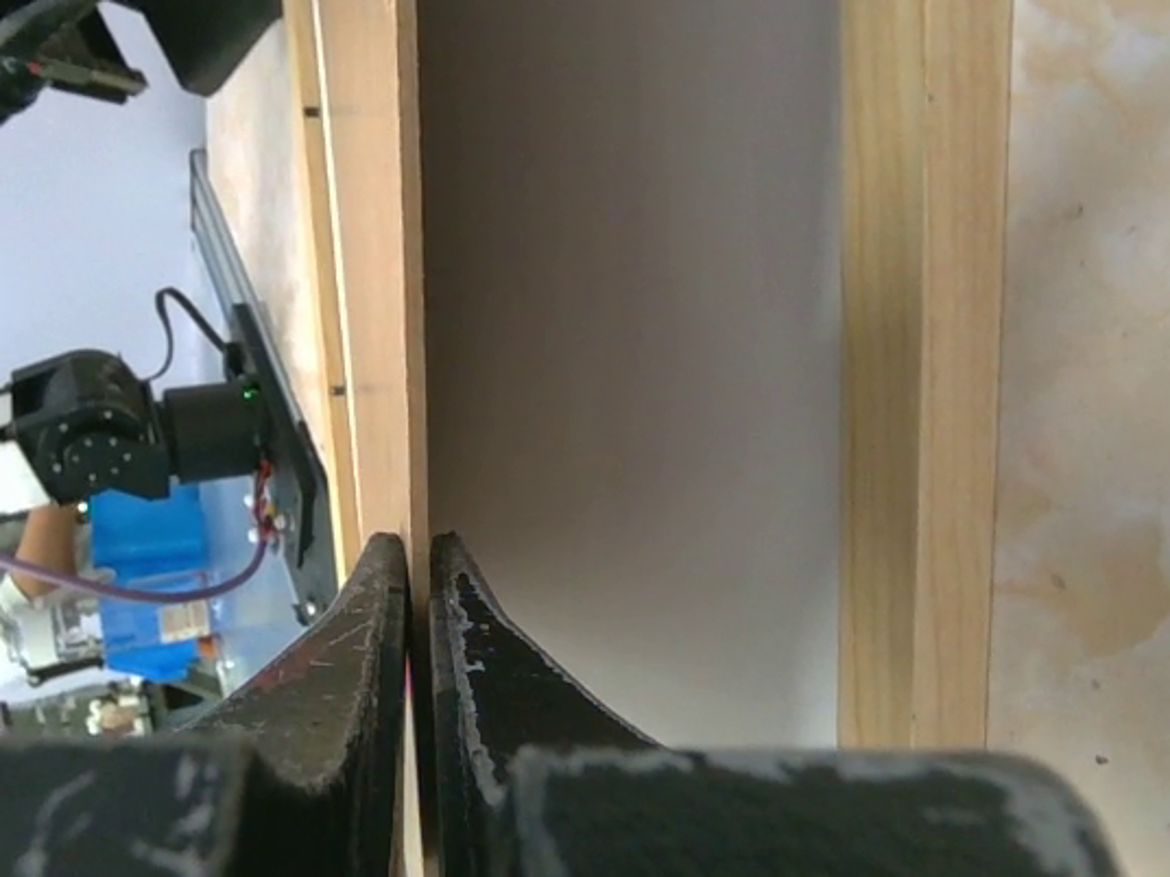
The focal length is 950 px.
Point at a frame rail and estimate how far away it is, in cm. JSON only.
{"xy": [920, 286], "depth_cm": 13.3}
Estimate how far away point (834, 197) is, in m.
0.152
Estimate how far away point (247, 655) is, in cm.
83.7
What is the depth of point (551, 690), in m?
0.087
